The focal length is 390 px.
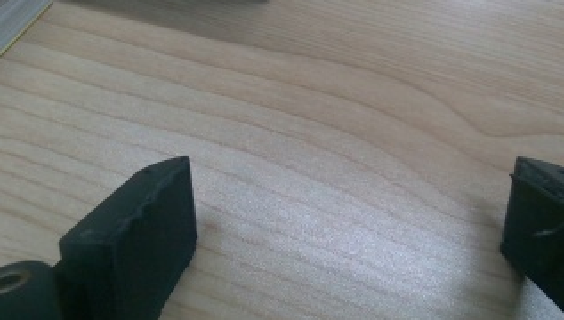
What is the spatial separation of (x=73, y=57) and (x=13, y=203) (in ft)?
0.17

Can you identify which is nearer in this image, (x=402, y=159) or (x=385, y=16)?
(x=402, y=159)

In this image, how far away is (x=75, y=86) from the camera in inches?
5.21

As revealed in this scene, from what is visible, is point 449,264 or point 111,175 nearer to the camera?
point 449,264

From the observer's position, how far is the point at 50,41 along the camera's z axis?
14.3 centimetres

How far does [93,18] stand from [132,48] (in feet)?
0.08

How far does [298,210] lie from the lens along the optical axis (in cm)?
10.6

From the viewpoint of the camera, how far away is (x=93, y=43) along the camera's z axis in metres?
0.14

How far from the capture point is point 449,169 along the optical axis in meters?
0.11

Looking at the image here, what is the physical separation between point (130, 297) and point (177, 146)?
0.06m

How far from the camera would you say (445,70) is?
0.402 feet

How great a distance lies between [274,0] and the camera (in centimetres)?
14.4

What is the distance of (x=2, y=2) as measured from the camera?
13.6 cm

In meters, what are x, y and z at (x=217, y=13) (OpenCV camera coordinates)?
(-0.023, -0.054, 0.143)

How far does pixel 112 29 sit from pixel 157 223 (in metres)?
0.10

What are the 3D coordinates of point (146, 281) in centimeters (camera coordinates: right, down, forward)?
(-2.4, 2.2, 7.1)

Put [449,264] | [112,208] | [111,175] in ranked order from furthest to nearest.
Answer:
[111,175] > [449,264] > [112,208]

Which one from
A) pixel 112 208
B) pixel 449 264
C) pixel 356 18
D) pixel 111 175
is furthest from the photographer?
pixel 356 18

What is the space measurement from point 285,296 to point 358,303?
0.059 ft

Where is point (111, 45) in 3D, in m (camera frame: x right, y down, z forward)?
(-0.059, -0.040, 0.140)

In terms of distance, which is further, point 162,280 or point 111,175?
point 111,175

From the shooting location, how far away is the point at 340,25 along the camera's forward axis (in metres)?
0.14

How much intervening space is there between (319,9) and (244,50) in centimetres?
3.2
